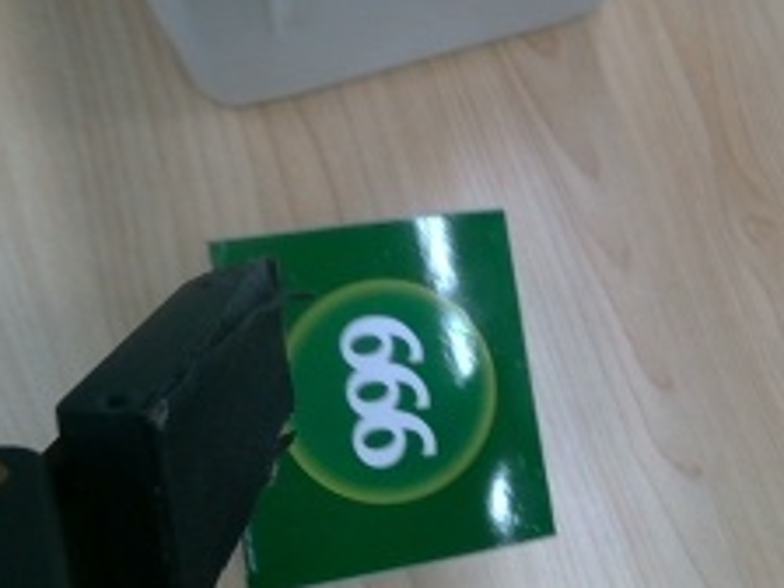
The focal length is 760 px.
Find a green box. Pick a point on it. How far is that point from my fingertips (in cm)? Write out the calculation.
Where the fingertips would meet: pixel (555, 306), depth ≈ 11.2 cm
Green box: pixel (411, 484), depth ≈ 18.4 cm
Forward = object depth - fingertip depth = 18.4 - 11.2 = 7.2 cm
Right of the fingertips ≈ -2.9 cm
Down from the fingertips ≈ 4.7 cm
Distance = √(forward² + right² + down²) = √(7.2² + (-2.9)² + 4.7²) = 9.1 cm
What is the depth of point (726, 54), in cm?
30.7
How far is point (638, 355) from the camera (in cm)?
28.0
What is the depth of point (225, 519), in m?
0.078
